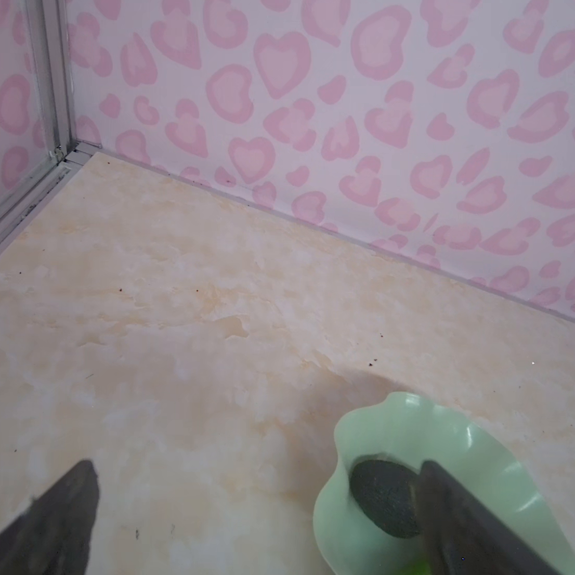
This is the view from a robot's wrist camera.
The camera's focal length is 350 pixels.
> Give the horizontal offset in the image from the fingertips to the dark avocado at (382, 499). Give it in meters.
right 0.109
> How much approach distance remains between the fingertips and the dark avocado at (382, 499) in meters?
0.120
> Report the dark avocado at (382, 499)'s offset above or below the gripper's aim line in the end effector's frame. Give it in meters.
down 0.193
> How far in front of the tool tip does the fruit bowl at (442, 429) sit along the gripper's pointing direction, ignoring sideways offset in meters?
0.178
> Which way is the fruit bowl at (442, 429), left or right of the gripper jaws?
right
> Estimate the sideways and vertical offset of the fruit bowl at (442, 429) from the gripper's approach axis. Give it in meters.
right 0.185 / down 0.183
